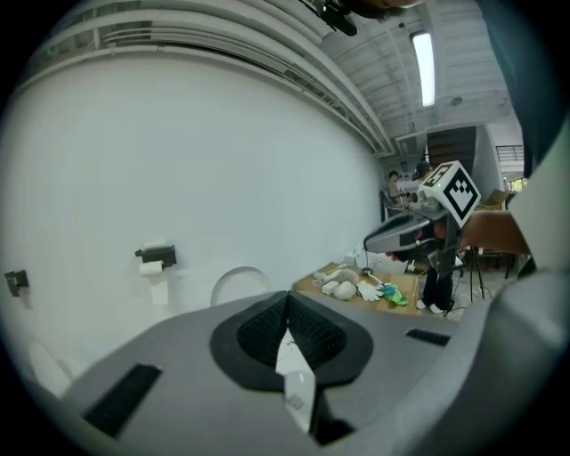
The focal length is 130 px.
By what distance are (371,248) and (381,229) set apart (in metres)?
0.044

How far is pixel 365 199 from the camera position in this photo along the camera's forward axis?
1.998 m

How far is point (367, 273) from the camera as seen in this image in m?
0.952

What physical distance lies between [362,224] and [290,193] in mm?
1425

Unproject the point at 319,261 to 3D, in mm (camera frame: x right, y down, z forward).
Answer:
(323, 317, 1212)

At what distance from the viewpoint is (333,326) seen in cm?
6.1

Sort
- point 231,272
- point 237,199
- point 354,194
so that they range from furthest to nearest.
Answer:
point 354,194, point 237,199, point 231,272

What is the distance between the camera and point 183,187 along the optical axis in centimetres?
57.1

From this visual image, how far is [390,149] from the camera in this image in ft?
7.547

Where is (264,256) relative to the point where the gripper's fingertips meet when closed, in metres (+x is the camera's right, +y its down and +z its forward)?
(-0.142, 0.134, 0.752)

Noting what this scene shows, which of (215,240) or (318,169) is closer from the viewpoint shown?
(215,240)

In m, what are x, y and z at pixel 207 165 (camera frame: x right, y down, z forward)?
(-0.425, -0.342, 0.639)

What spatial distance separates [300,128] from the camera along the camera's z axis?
3.584 feet

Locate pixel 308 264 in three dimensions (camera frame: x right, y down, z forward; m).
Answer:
(0.206, 0.316, 1.124)

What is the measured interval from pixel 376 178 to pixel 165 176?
3404 mm

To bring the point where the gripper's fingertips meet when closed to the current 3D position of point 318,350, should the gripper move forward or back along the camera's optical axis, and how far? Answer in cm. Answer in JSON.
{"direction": "back", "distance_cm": 4.2}

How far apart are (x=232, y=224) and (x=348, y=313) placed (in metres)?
0.750

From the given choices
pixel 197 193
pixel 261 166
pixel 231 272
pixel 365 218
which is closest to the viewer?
pixel 231 272

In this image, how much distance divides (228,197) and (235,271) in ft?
1.344

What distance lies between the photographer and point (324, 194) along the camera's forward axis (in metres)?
1.269

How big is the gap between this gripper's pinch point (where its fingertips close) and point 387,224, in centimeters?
20.8

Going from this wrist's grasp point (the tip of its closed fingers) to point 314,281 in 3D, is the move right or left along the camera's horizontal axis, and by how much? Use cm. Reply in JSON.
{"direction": "right", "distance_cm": 22.4}

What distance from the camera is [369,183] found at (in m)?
2.172

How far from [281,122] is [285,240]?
0.979m

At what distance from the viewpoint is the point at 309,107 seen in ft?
3.935

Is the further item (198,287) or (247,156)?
(247,156)

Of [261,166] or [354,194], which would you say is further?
[354,194]
